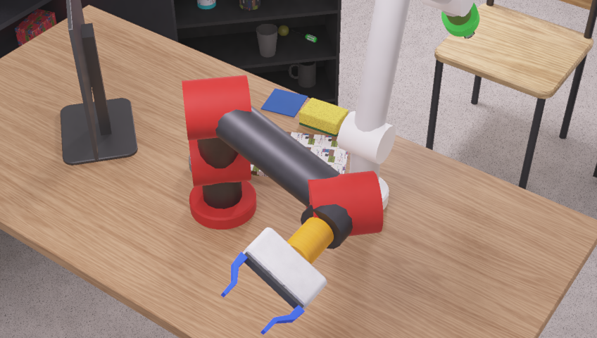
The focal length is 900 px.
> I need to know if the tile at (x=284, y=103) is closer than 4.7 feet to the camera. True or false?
false
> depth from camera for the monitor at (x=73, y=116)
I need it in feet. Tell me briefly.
The distance from the camera to the monitor at (x=73, y=116) is 7.1 feet.
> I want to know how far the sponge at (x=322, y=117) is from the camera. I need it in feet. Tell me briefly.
The estimated depth of the sponge at (x=322, y=117) from the camera is 6.9 feet.
